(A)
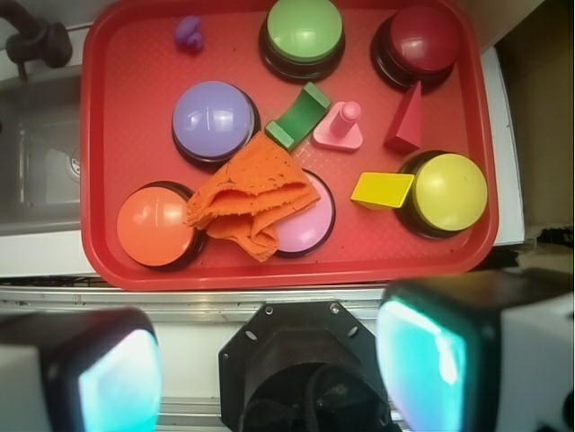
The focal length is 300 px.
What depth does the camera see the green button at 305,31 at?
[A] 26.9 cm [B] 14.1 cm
A
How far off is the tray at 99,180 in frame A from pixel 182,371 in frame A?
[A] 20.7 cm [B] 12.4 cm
A
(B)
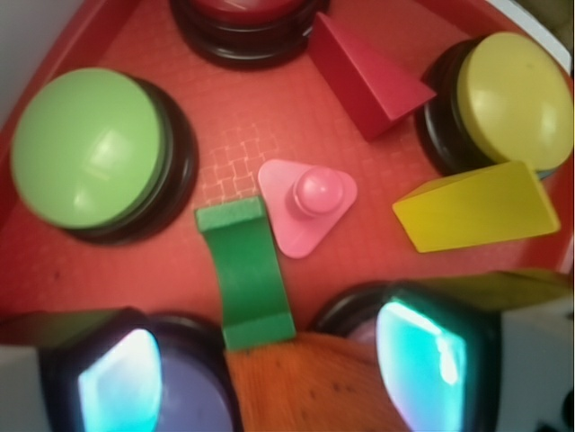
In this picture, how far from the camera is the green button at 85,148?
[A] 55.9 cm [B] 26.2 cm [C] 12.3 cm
C
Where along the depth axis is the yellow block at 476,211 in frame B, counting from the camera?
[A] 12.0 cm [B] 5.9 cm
A
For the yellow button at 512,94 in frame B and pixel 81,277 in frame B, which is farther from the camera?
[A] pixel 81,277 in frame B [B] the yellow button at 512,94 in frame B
A
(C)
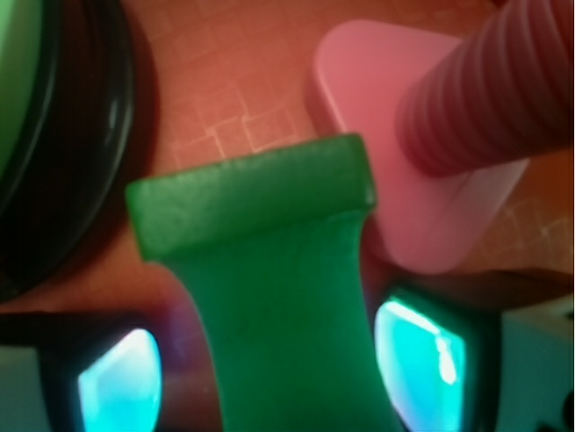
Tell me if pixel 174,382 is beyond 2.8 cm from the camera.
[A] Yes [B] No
A
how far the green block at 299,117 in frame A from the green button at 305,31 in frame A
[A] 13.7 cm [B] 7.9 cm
B
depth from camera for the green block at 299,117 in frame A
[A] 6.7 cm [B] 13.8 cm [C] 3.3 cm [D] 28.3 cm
D
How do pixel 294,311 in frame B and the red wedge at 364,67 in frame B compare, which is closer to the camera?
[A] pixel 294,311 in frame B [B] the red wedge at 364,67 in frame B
B
